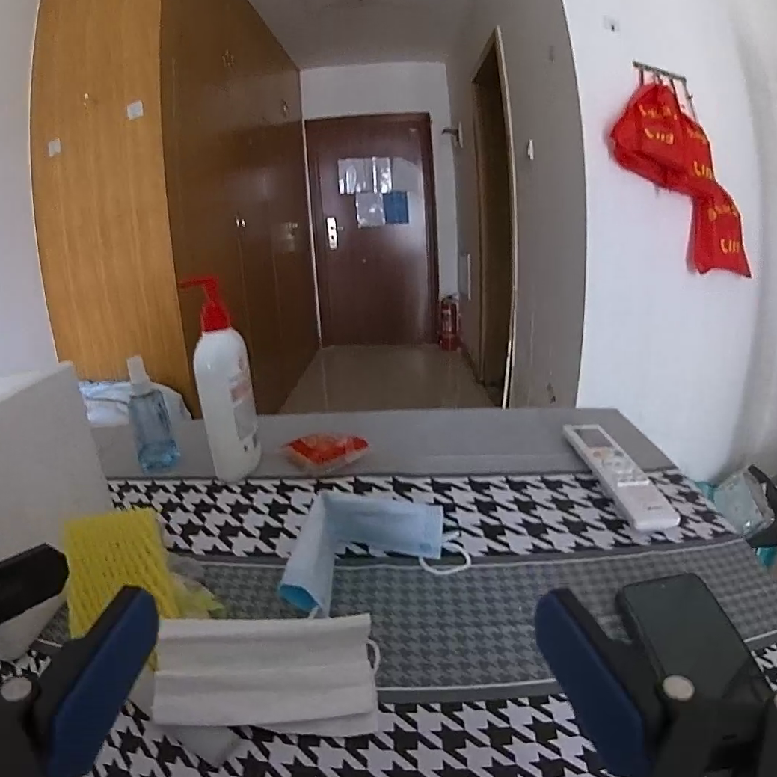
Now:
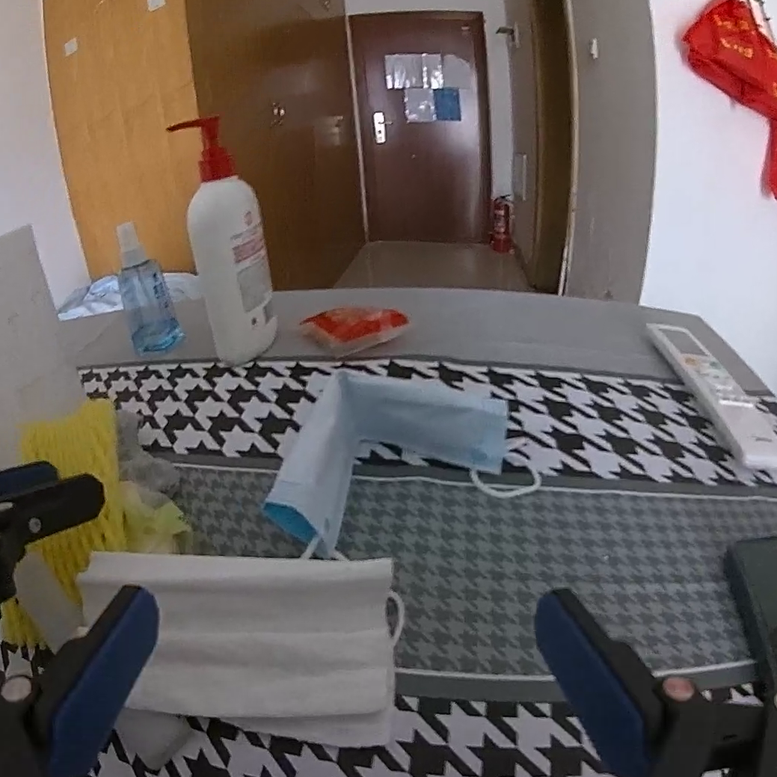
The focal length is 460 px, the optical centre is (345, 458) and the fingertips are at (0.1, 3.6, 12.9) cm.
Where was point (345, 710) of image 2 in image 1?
[346, 712]
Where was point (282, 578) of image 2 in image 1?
[293, 630]
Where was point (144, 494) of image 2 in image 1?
[186, 582]
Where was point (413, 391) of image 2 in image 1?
[375, 504]
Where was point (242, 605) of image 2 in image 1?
[270, 649]
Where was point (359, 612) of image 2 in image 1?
[350, 650]
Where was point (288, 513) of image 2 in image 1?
[298, 591]
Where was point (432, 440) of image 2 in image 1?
[390, 539]
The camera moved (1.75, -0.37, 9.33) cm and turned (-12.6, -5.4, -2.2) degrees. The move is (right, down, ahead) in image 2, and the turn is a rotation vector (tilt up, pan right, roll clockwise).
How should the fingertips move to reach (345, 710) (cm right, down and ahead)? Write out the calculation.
Match in image 1: (346, 712)
Lens distortion: too large to triangulate
Estimated depth ~ 14.0 cm
Right of the camera ~ 0.0 cm
Down from the camera ~ 8.6 cm
Offset = (right, down, depth) - fingertips = (0.0, 8.6, 14.0) - (0.1, 3.6, 12.9) = (-0.1, 5.0, 1.1) cm
Between the fingers? no
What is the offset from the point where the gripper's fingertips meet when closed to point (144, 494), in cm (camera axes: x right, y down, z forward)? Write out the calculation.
Match in image 1: (186, 582)
Lens distortion: small
Without the rotation = (186, 582) rotated by (12.6, 5.4, 2.2) degrees = (235, 471)
Shift in x = 235 - 144 = 91 px
Pixels from centre = 235 - 345 = -110 px
Depth = (focal length * move right - pixels from centre * move ahead) / shift = (460 * 1.75 - (-110) * 9.33) / 91 = (805 - (-1026.3)) / 91 = 1831.3 / 91 = 20.1 cm
Right of the camera ~ -9.5 cm
Down from the camera ~ 1.7 cm
Offset = (right, down, depth) - fingertips = (-9.5, 1.7, 20.1) - (0.1, 3.6, 12.9) = (-9.6, -1.9, 7.2) cm
Between the fingers? no
